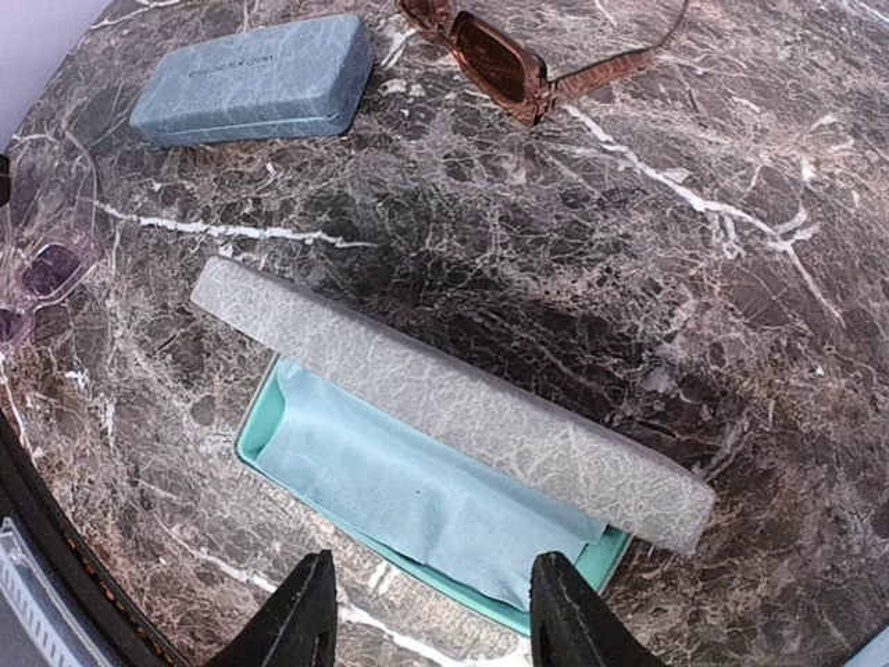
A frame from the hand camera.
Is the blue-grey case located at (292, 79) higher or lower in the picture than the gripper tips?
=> higher
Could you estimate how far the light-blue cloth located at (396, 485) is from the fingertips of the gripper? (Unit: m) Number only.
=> 0.094
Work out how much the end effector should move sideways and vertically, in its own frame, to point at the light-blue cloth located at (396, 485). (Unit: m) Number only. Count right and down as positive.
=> (-0.015, 0.048)
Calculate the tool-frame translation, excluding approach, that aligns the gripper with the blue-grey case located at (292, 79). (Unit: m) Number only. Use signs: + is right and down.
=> (-0.073, -0.113)
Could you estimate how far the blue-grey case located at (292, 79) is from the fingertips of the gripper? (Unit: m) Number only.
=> 0.231
